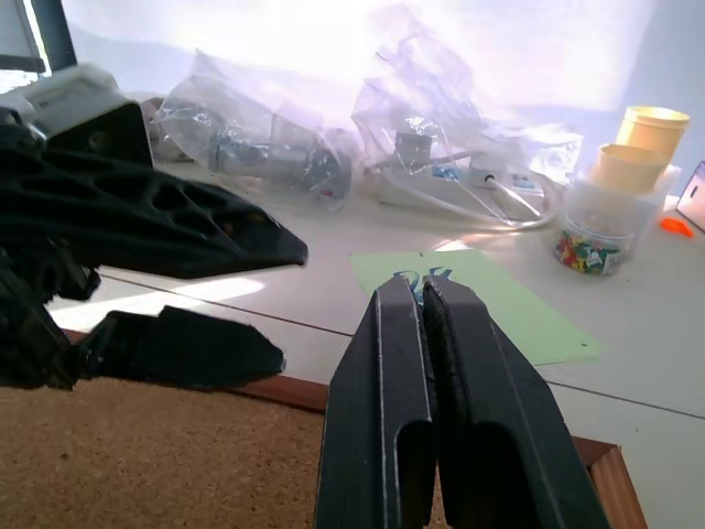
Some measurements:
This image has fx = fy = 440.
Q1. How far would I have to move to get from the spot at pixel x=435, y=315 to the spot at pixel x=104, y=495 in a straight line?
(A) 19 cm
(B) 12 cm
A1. (A)

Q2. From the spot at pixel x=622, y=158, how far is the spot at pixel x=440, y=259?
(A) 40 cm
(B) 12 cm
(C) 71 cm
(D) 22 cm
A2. (D)

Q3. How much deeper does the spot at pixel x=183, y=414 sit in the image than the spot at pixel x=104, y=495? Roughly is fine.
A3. 4 cm

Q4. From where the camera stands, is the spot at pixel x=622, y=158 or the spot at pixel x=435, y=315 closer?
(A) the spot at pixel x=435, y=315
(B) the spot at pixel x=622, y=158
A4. (A)

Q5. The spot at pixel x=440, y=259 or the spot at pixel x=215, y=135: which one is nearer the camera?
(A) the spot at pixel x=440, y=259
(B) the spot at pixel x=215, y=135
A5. (A)

